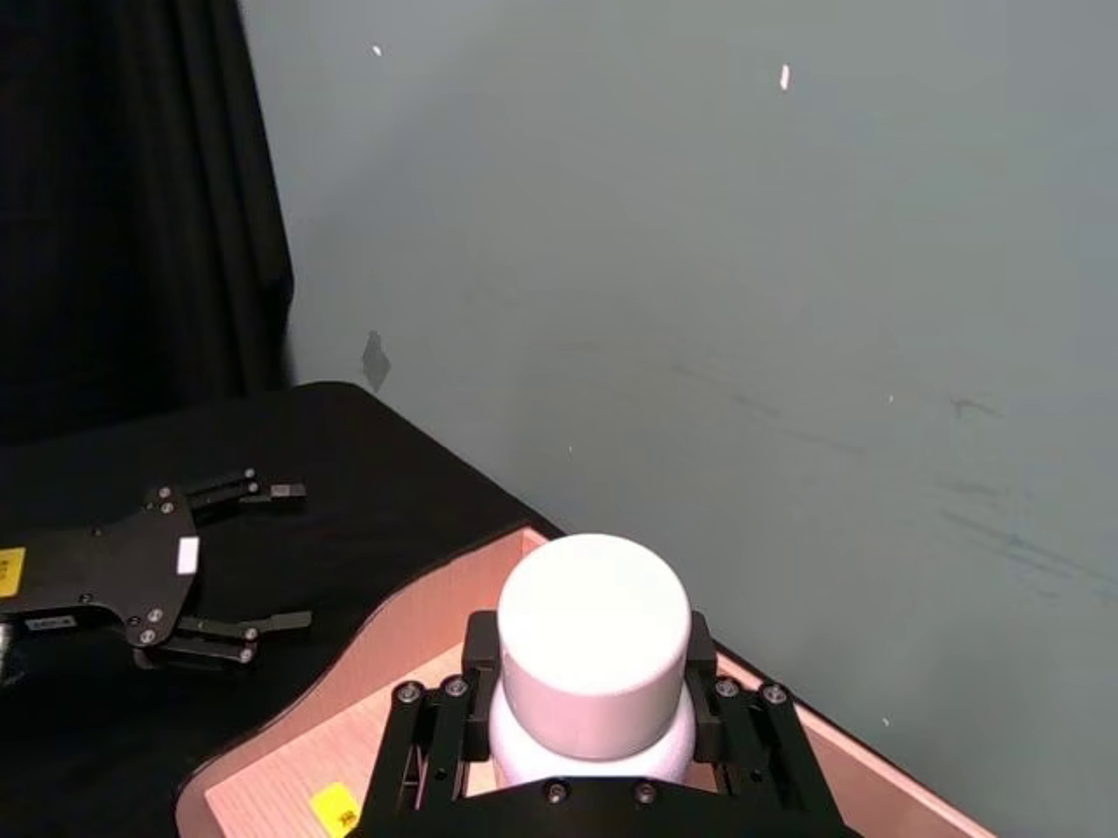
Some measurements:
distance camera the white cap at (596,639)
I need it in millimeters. From the viewpoint of this photo, the white cap at (596,639) is 119 millimeters away.
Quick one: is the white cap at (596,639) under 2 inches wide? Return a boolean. true
